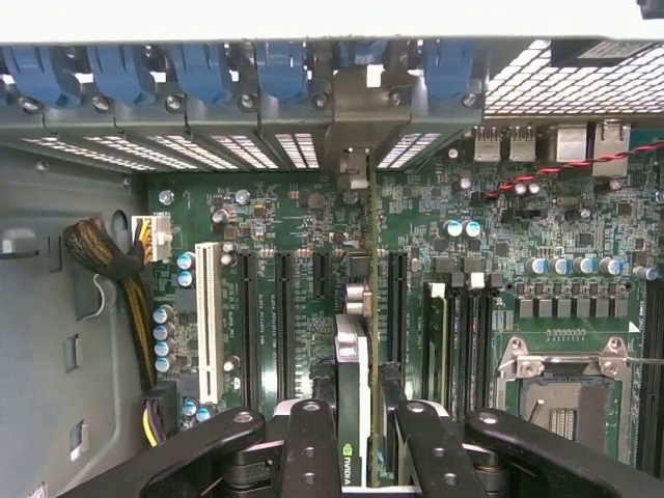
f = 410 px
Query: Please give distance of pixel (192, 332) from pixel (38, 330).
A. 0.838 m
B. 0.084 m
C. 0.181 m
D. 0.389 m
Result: B.
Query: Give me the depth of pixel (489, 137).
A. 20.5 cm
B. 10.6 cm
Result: A.
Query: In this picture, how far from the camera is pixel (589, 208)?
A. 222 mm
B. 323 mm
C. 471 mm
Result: A.
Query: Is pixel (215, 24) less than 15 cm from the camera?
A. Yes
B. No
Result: A.
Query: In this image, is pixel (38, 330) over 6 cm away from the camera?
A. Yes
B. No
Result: A.
